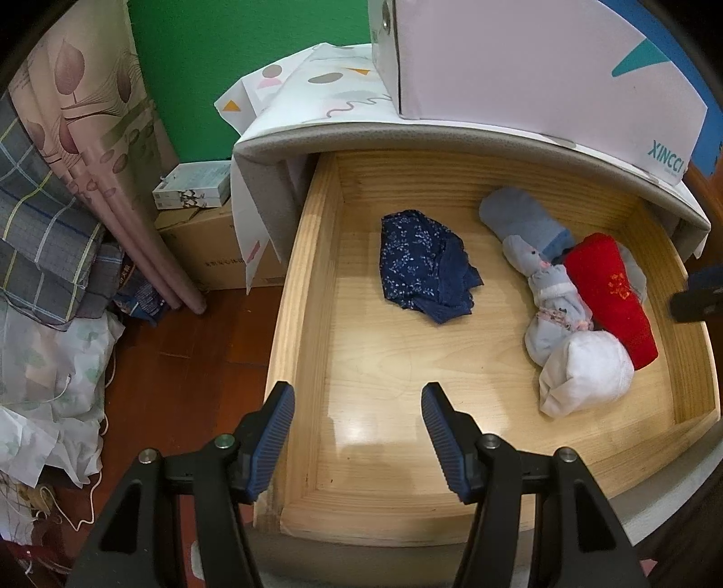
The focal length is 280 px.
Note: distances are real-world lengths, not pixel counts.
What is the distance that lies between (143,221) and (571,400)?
550 millimetres

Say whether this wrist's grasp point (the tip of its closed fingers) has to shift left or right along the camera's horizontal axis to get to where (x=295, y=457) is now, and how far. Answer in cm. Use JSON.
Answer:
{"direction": "left", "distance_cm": 3.1}

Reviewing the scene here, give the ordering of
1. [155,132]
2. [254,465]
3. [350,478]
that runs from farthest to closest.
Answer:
[155,132] > [350,478] > [254,465]

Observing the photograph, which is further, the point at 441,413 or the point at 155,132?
the point at 155,132

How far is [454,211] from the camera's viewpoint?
26.1 centimetres

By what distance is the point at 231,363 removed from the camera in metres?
0.53

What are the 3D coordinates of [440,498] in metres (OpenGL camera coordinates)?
(0.052, -0.118, -0.139)

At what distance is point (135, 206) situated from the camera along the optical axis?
30.0 cm

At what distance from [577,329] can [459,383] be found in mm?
100

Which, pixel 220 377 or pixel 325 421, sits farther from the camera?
pixel 220 377

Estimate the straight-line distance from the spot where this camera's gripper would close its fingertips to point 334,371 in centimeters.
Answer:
6.8

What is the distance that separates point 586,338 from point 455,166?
0.18m

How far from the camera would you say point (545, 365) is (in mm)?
158

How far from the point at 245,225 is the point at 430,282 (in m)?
0.15

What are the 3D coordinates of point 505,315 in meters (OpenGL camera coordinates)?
(0.122, -0.005, -0.206)

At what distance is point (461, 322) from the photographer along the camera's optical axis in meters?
0.21

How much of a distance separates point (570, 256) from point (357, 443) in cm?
23.0

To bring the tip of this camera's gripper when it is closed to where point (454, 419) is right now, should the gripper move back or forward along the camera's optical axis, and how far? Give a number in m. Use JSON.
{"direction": "back", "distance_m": 0.048}

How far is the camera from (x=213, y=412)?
0.48m

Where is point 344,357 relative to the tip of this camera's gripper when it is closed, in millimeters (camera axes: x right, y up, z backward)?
(-9, 1, -70)

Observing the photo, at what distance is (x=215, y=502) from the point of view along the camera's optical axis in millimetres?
47

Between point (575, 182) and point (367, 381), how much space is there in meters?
0.29

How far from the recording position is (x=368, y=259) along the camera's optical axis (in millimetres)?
241

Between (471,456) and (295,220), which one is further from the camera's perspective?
(295,220)

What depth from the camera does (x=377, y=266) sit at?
23.7cm

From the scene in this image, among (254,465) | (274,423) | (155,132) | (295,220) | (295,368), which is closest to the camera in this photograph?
(254,465)

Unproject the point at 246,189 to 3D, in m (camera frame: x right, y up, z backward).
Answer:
(-0.077, 0.084, -0.170)
